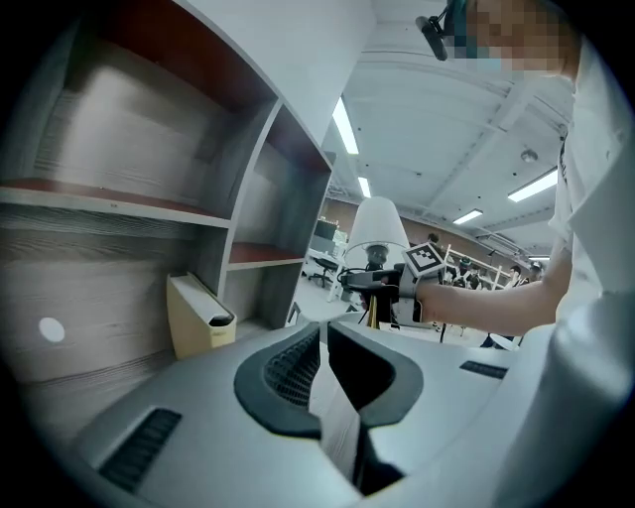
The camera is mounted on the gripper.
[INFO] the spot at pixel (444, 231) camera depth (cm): 374
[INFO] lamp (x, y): (379, 223)
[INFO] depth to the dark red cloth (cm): No dark red cloth in this image
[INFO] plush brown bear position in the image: Not found
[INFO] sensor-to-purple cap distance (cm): Not in the image
